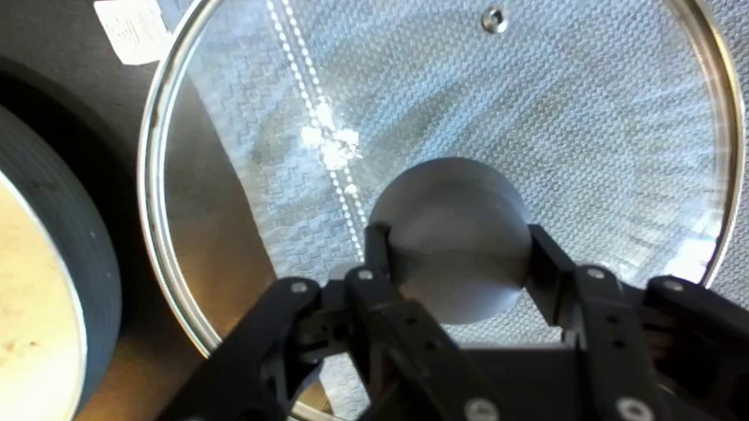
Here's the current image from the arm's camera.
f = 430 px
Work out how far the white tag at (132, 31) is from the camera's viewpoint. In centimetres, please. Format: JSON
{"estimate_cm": 23.6}
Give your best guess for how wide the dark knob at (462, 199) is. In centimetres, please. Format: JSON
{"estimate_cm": 5.3}
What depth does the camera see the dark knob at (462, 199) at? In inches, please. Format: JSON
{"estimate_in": 5.8}
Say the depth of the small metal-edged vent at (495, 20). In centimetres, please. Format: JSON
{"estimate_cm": 24.2}
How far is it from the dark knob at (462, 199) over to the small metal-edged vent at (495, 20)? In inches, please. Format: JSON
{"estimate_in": 5.7}
